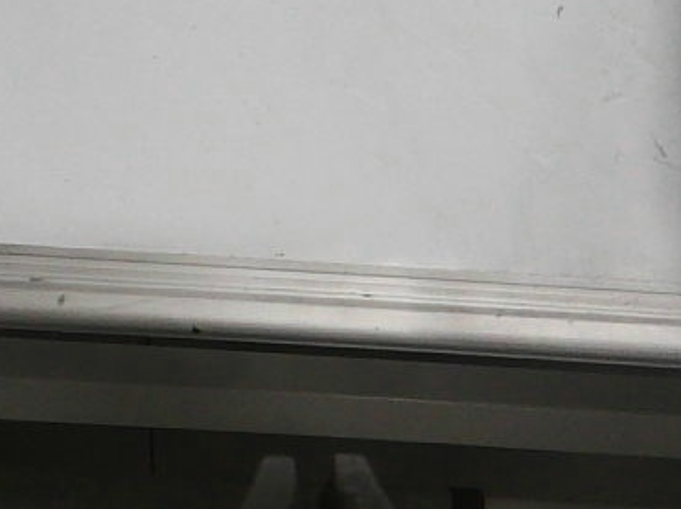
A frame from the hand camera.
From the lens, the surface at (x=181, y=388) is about 22.5cm away.
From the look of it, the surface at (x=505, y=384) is 22.4cm from the camera.
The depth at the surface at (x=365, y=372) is 22.2cm.
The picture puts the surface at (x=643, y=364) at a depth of 22.3cm.
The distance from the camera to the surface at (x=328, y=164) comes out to 22.5cm.
